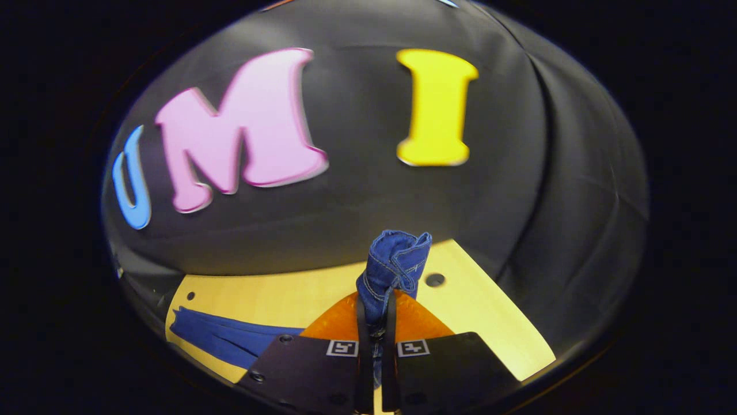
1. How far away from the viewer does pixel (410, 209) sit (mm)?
Approximately 368 millimeters.
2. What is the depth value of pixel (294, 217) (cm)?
32.1 centimeters, roughly.
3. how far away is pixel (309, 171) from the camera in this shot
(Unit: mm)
About 273 millimeters.
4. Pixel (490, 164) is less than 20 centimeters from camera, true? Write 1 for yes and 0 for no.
0
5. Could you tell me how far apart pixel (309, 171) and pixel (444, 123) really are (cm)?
My estimate is 24.5 centimeters.
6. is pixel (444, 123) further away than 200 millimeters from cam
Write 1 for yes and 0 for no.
1
